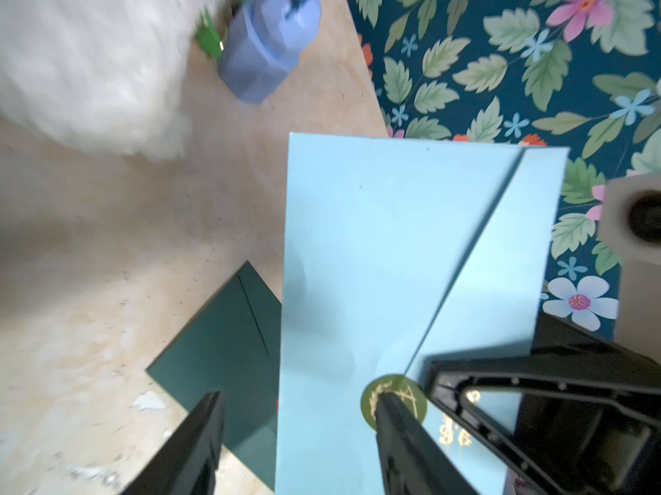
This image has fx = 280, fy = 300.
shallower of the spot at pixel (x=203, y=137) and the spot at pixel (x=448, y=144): the spot at pixel (x=448, y=144)
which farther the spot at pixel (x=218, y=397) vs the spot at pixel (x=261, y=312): the spot at pixel (x=261, y=312)
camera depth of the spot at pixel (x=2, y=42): 9.2 centimetres
